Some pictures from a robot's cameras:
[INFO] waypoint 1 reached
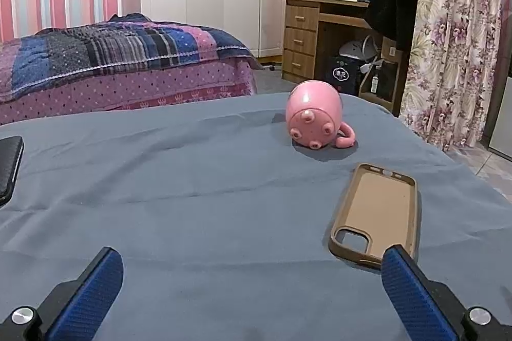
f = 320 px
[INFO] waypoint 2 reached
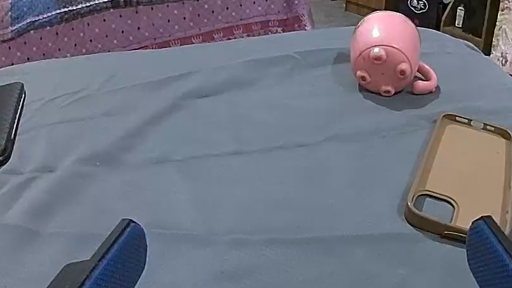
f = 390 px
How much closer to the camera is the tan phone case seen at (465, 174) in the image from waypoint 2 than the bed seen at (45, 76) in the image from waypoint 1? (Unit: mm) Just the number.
647
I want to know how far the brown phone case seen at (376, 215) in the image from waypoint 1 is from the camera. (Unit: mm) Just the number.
289
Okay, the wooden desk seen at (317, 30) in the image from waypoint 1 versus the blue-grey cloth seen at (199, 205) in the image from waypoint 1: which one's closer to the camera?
blue-grey cloth
